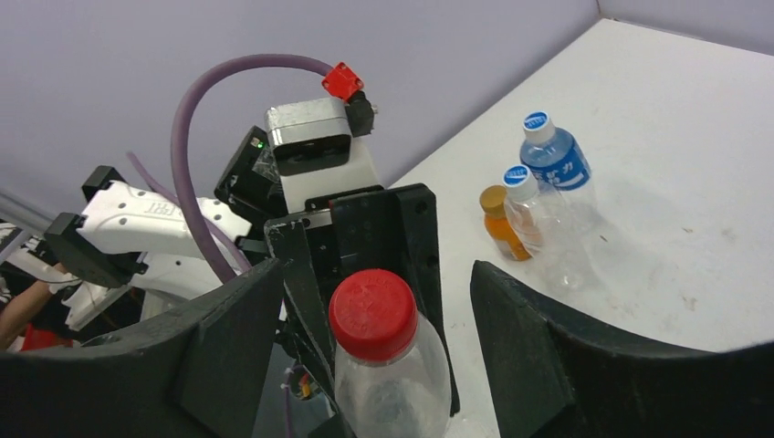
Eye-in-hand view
Dragging both straight at the camera, does the red cap seen at (371, 310) reach it before the blue-labelled bottle seen at (552, 154)? Answer: yes
Shifting my gaze from the blue-and-white bottle cap seen at (538, 125) to the red cap seen at (371, 310) in this shot, do my eyes move left or right? Answer: left
Suppose the planner mirrors the frame horizontally. Which side, right or left, holds the blue-and-white bottle cap seen at (538, 125)? Answer: left
Which side edge of the image, left or right, would the blue-labelled bottle seen at (552, 154) reach if pushed sideways along the longest route out? Answer: left
For the blue-labelled bottle seen at (552, 154) and the red cap seen at (371, 310) to be equally far from the camera by moving only the blue-labelled bottle seen at (552, 154), should the blue-labelled bottle seen at (552, 154) go toward the camera or away from the camera? Answer: toward the camera
Using the usual image convention with the origin at the top-left corner, which has a greater row index: the small orange bottle seen at (493, 196) or the blue-and-white bottle cap seen at (538, 125)? Answer: the small orange bottle
